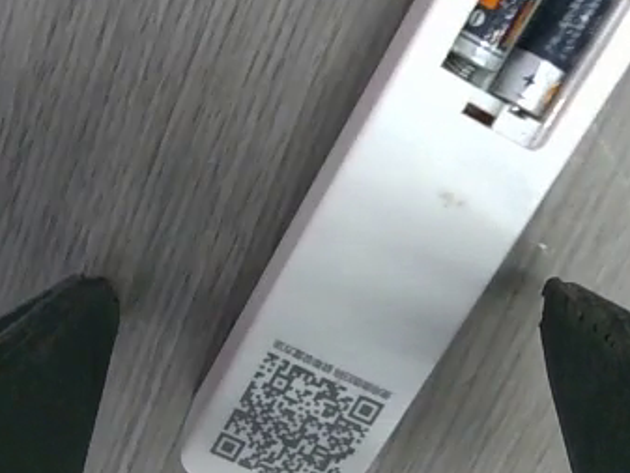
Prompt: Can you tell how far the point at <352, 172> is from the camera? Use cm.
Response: About 12.6 centimetres from the camera.

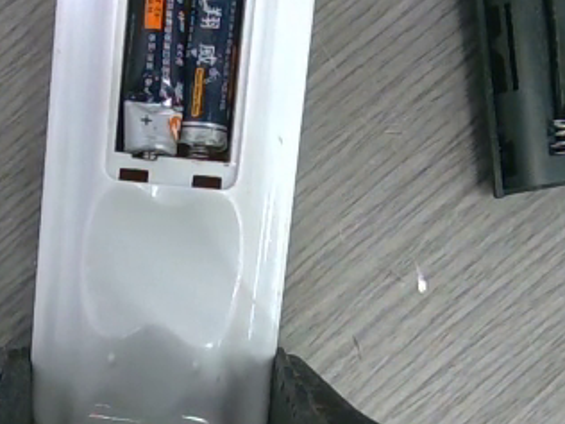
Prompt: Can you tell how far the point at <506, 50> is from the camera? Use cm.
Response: About 15.2 centimetres from the camera.

